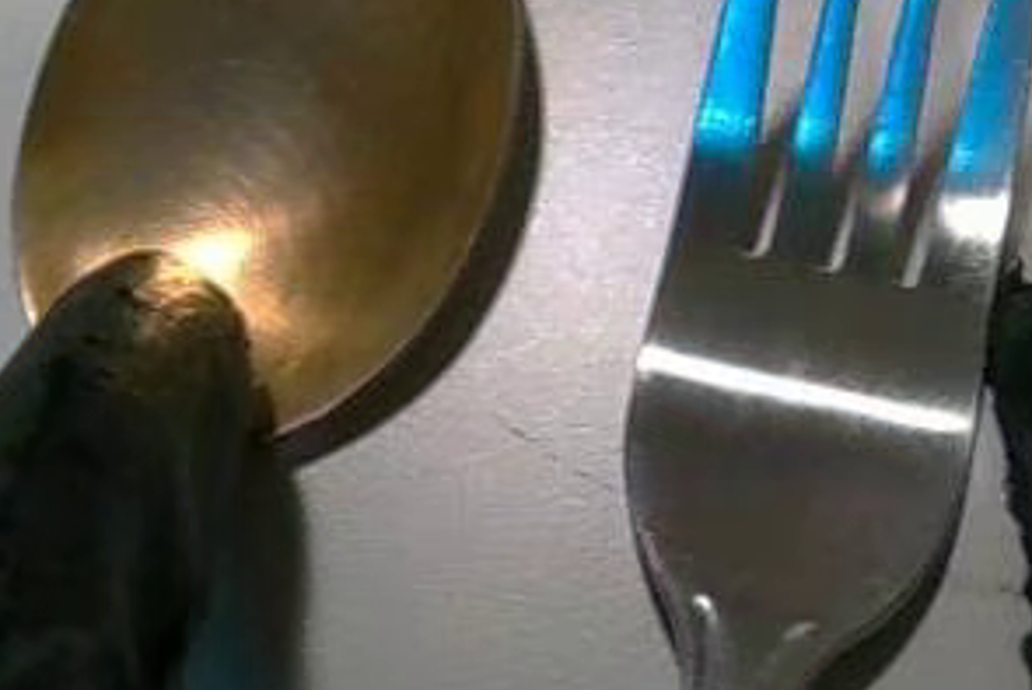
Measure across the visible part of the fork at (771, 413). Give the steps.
Physical size ~ 2.2 cm
Edge pixels: (634, 391), (969, 445)
Size in pixels = sqrt((969 - 634)**2 + (445 - 391)**2) = 339 px
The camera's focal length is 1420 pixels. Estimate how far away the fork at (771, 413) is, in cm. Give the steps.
Depth = focal length * physical size / size in pixels = 1420 * 2.2 / 339 = 9.2 cm
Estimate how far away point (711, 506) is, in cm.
9.3
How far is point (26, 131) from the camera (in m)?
0.11
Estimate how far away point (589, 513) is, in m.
0.10
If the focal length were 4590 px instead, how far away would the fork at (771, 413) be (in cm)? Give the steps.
Depth = focal length * physical size / size in pixels = 4590 * 2.2 / 339 = 29.8 cm
